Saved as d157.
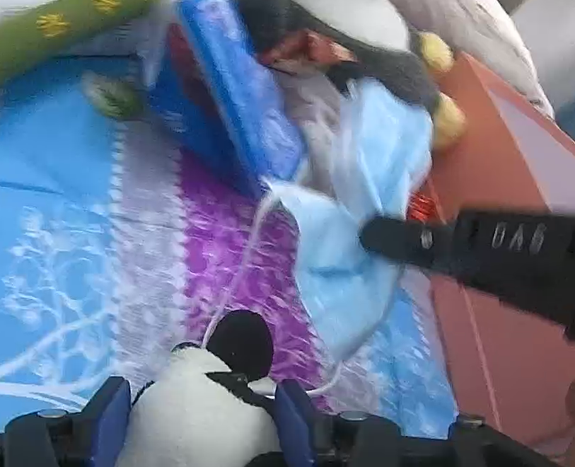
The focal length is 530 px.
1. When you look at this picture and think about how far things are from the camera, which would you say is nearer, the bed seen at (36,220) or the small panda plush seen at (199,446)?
The small panda plush.
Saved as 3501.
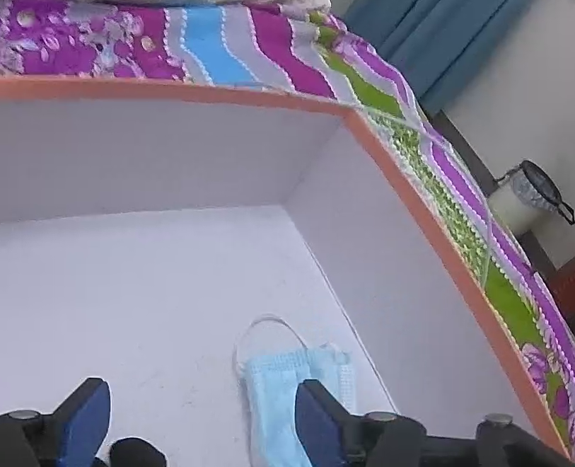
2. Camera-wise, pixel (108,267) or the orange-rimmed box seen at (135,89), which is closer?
The orange-rimmed box seen at (135,89).
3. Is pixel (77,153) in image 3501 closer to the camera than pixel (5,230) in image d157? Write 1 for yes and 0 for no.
0
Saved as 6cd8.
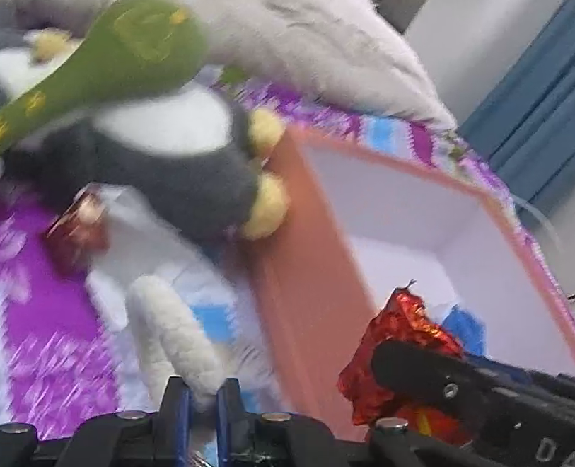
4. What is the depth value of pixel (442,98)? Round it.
236 centimeters.
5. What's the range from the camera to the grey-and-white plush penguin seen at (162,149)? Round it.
42 centimeters.
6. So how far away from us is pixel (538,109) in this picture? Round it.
229 centimeters.
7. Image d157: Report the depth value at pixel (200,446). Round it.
12 centimeters.
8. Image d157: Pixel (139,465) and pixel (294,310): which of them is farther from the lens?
Pixel (294,310).
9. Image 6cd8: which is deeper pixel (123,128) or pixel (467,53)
Pixel (467,53).
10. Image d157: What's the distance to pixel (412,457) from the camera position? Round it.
9 centimeters.
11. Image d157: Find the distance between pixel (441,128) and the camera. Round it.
43 centimeters.
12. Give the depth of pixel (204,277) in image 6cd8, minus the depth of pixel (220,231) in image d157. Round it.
14 centimeters.
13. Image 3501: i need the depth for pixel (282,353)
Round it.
36 centimeters.
